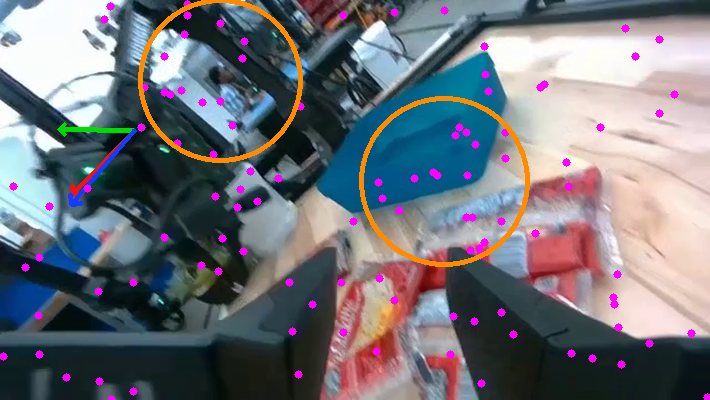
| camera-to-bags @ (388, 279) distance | 14 inches |
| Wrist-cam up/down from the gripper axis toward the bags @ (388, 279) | Down |
